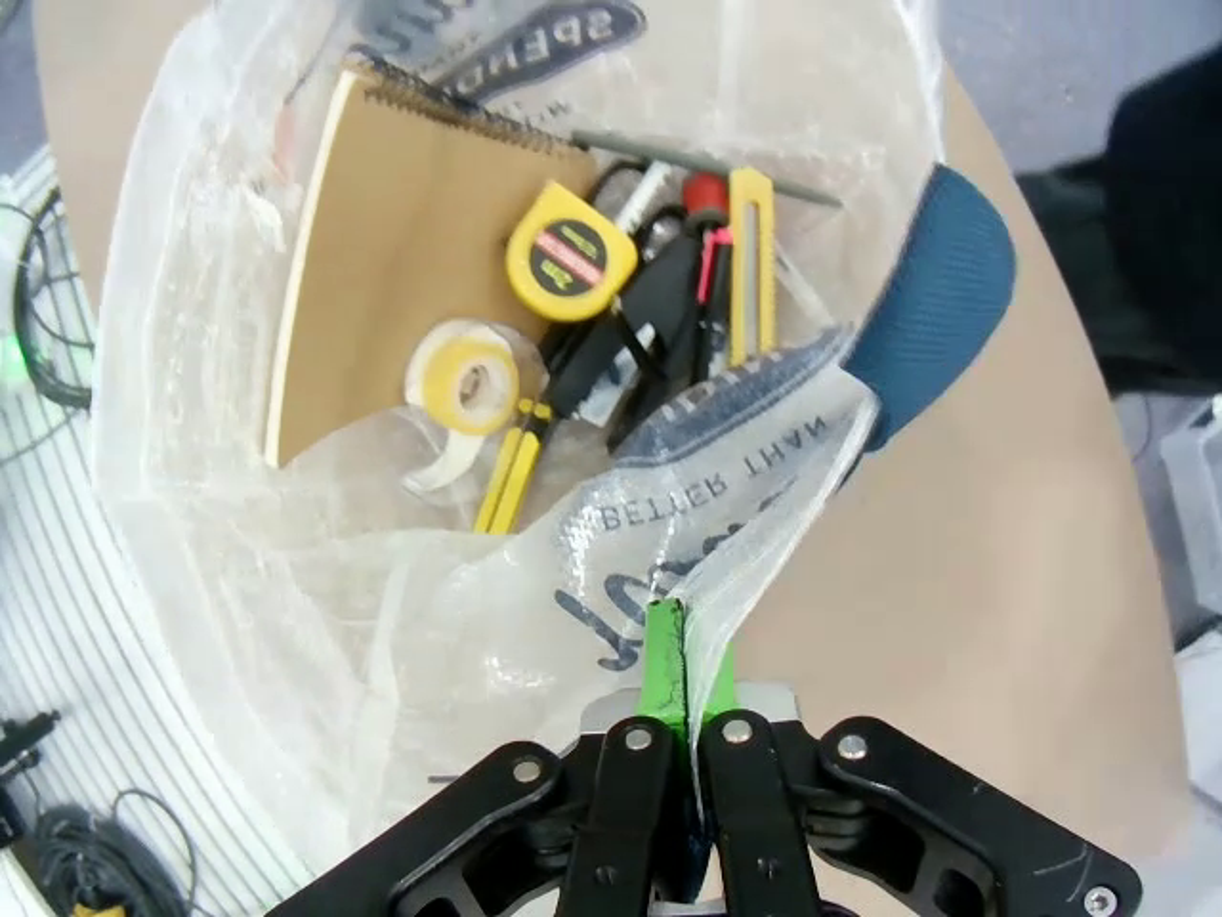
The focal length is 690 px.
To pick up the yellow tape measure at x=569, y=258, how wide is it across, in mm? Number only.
58
